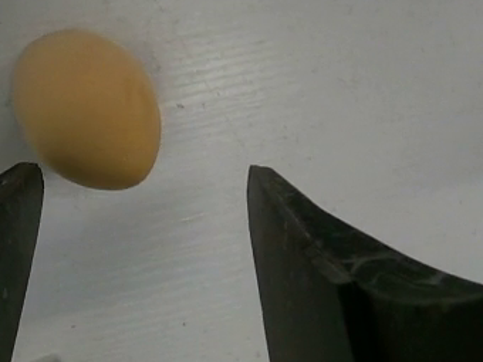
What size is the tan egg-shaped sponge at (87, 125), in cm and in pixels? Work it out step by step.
True span ≈ 4.6 cm
Edge pixels: (87, 31), (87, 186)
Apparent span = 186 − 31 = 155 px
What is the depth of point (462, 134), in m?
0.232
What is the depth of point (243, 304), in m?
0.228
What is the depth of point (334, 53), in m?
0.203
